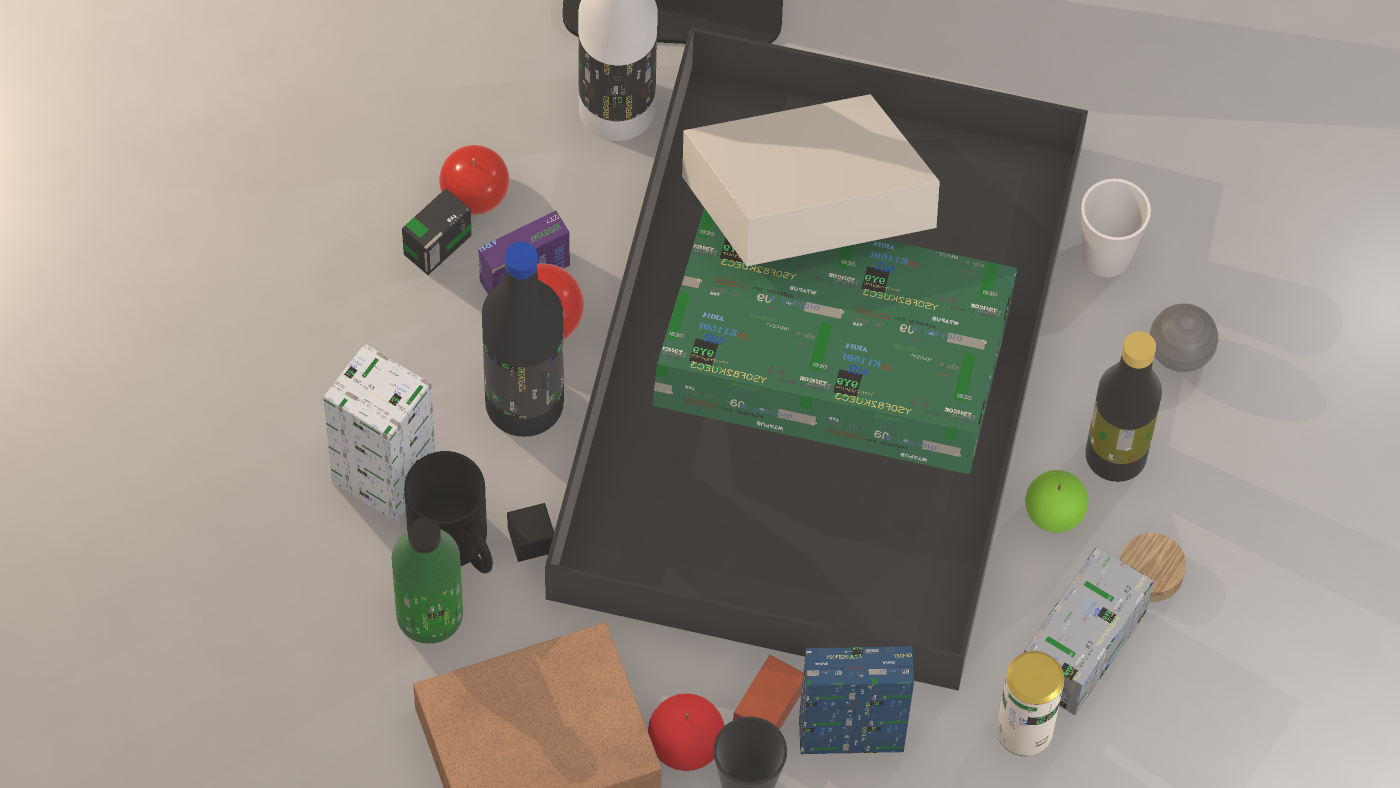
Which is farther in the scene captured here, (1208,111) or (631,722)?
(1208,111)

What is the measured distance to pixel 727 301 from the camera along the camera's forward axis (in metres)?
4.854

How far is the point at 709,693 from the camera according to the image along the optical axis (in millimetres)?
4777

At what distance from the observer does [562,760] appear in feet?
15.352

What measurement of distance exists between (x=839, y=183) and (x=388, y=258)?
45.5 centimetres

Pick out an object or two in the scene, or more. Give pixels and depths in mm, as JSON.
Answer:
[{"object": "ball", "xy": [1184, 337], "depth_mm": 4882}, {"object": "bottle", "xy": [1125, 412], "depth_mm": 4754}]

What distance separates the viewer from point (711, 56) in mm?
5043

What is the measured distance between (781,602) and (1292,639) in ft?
1.591

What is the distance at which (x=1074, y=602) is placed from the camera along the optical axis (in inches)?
186.77

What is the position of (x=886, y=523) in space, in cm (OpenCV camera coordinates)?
(17.8, 12.4, 485.5)

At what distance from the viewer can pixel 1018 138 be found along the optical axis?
504.4 cm

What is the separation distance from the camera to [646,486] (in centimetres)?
486.7

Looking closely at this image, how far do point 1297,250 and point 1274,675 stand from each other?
0.456 m

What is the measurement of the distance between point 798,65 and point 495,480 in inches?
20.61

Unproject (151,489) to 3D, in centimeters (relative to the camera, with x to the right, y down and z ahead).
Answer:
(-52.4, 9.1, 485.8)

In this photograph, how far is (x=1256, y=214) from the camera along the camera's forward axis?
5.015 meters
